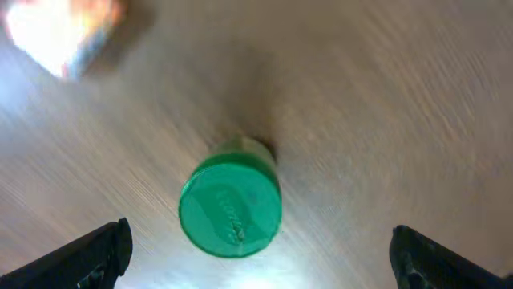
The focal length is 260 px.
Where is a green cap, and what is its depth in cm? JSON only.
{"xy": [231, 210], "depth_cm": 15.6}
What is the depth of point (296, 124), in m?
0.234
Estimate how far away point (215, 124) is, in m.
0.235
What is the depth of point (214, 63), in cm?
22.4
